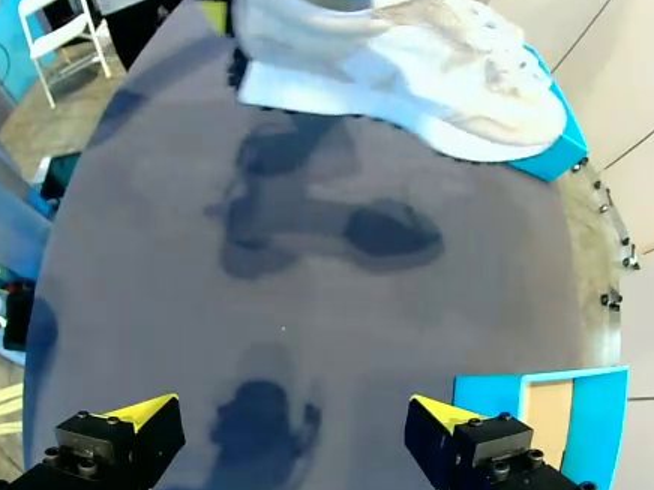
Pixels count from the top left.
Range to the spot at pixel <294, 271>? Roughly is fine. Spell it out.
Sixteen inches.
Range to the spot at pixel <419, 304>? Roughly is fine. Spell it out.
Seventeen inches.
Range to the spot at pixel <272, 294>? Roughly is fine. Spell it out.
Sixteen inches.
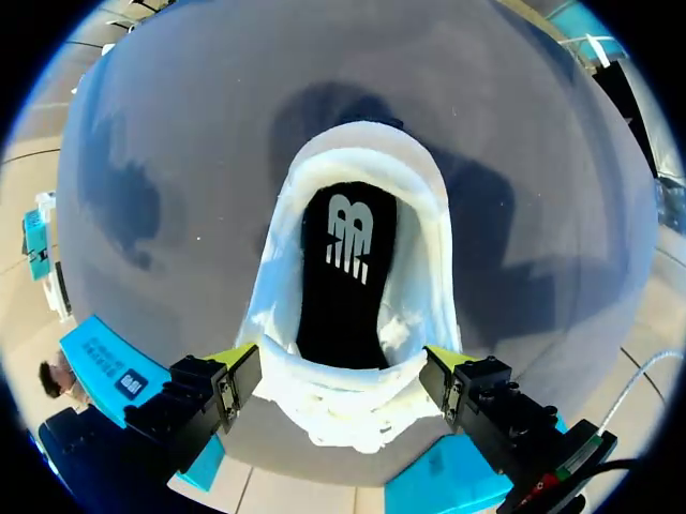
Range to the spot at pixel <196, 228>? Roughly is fine. Spell it out.
Eight inches.
Range to the spot at pixel <283, 362>? Roughly is fine. Spell it out.
Four inches.
Range to the spot at pixel <444, 277>? Roughly is fine. Spell it out.
Four inches.
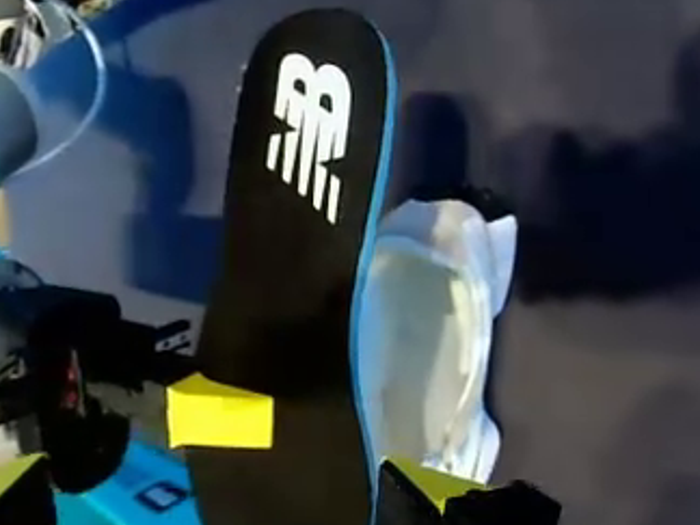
Range to the spot at pixel <534, 5>? Roughly is fine. Spell it out.
Eleven inches.
Range to the spot at pixel <539, 340>? Roughly is fine. Spell it out.
Thirteen inches.
Range to the spot at pixel <76, 206>? Roughly is fine. Spell it out.
Twenty-three inches.
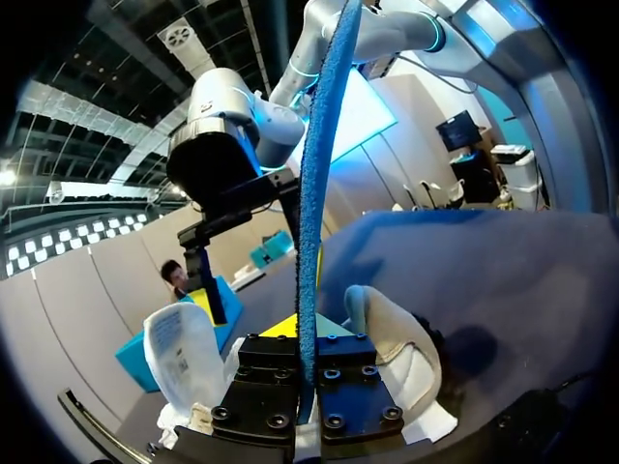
Range to the spot at pixel <377, 183>? Roughly is fine. Spell it out.
Eighty-one inches.
Range to the spot at pixel <361, 174>? Roughly is fine. Spell it out.
Eighty-one inches.
Range to the spot at pixel <456, 172>? Roughly is fine. Spell it out.
Seventy-three inches.
